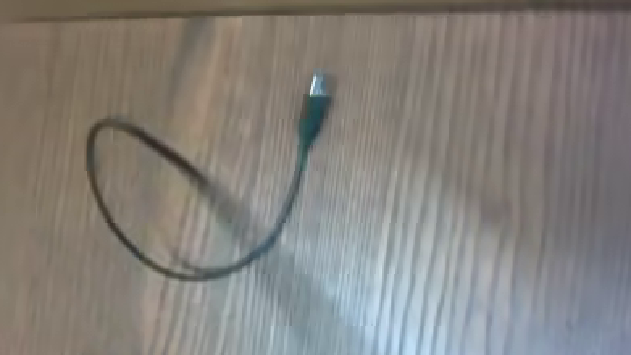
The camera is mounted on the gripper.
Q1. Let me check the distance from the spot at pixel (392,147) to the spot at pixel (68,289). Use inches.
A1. 10.7 in

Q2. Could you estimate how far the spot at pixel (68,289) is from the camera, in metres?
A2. 0.390 m

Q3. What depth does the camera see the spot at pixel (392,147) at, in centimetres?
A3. 33.1 cm

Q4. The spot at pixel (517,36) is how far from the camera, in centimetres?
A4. 31.7 cm

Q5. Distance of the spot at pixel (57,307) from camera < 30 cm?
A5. no

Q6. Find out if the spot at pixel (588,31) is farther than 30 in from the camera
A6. no

